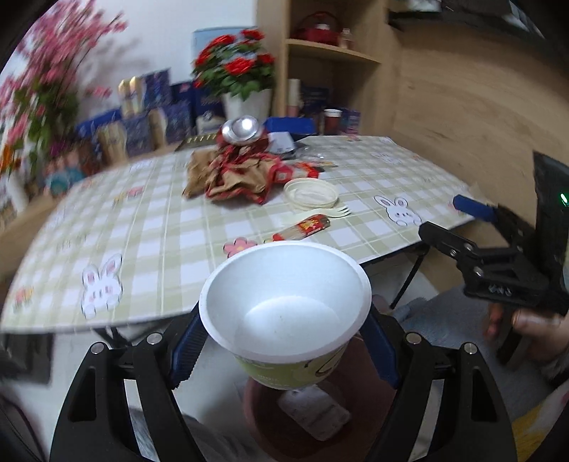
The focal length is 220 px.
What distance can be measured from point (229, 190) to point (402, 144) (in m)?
0.846

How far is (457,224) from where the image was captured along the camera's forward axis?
1.081ft

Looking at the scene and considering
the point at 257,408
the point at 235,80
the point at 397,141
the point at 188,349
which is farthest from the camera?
the point at 397,141

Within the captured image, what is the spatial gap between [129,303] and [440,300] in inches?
19.93

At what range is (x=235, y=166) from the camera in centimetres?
32.0

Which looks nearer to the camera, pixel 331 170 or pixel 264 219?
pixel 264 219

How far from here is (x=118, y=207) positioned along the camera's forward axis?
1.133 ft

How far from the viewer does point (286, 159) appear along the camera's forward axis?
1.679ft

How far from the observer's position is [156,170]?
0.478m

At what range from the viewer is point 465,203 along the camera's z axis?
18.9 centimetres

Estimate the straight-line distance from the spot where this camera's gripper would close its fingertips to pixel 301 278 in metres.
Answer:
0.015

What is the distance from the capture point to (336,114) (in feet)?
2.492

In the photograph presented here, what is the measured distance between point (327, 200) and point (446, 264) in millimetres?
730

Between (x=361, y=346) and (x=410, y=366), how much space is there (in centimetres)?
34.4

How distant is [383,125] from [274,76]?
518 mm

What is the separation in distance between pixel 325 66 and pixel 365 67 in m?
0.256

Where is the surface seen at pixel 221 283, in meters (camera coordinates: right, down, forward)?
(-0.033, 0.025, 0.112)

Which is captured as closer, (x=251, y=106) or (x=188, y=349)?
(x=188, y=349)

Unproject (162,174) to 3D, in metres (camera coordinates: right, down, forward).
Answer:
(-0.291, -0.150, 0.457)

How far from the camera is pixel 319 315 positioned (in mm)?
126

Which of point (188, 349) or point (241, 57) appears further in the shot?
point (241, 57)

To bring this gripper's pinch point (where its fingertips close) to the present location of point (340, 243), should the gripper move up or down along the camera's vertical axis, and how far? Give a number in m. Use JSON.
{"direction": "up", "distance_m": 0.025}

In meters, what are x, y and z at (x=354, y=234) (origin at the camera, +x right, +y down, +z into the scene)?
(0.100, -0.002, 0.295)

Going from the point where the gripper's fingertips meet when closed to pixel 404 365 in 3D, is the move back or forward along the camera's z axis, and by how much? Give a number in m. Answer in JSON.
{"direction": "back", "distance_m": 0.071}

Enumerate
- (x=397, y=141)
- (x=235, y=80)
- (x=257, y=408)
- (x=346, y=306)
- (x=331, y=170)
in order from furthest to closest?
(x=397, y=141) > (x=235, y=80) > (x=331, y=170) > (x=257, y=408) > (x=346, y=306)

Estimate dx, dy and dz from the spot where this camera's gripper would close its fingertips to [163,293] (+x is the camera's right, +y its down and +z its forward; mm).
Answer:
(-131, 28, 79)

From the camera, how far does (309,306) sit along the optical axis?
5.21 inches
